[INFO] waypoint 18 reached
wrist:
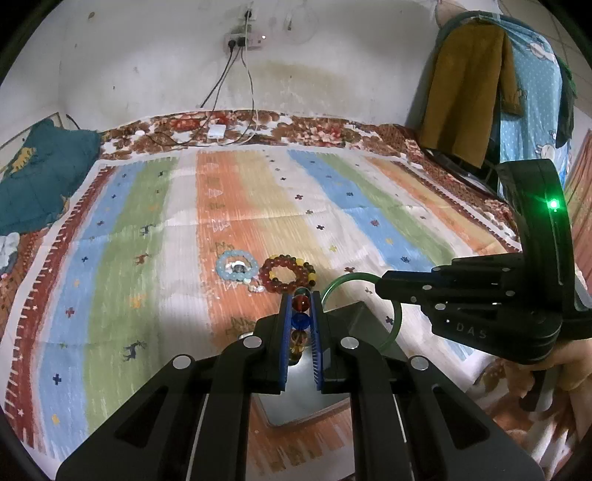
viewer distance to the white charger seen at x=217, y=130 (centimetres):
81.5
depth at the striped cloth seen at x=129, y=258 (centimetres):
29.6
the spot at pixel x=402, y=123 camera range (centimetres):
124.5
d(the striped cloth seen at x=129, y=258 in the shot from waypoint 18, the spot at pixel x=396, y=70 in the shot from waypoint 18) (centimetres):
153.0
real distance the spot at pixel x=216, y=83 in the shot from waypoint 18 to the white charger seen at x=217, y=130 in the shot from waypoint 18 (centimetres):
26.6
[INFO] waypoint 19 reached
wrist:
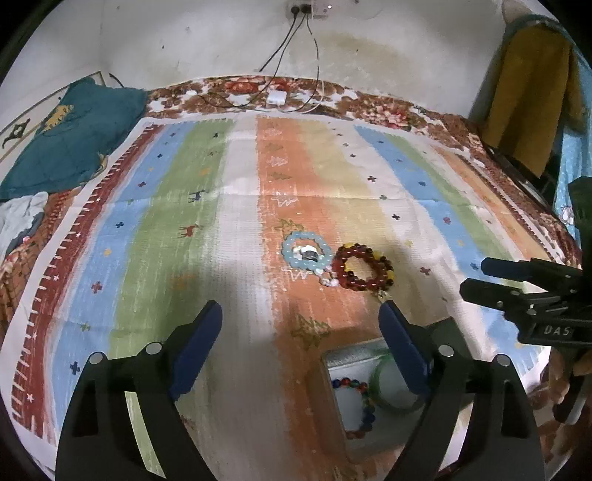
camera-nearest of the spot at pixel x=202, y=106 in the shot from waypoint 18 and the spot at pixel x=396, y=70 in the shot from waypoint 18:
spot at pixel x=202, y=106 in the shot from waypoint 18
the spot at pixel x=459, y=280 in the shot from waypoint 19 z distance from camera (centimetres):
29.3
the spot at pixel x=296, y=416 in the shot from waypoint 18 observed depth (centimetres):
13.2
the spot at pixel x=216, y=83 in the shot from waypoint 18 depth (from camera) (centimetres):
79.2
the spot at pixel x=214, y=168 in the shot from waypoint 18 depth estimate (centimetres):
58.2
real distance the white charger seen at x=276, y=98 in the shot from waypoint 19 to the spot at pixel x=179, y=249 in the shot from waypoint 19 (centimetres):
73.2
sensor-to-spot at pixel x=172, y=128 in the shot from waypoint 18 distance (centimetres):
76.7
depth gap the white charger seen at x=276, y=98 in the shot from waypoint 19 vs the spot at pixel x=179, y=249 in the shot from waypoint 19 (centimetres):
46.7
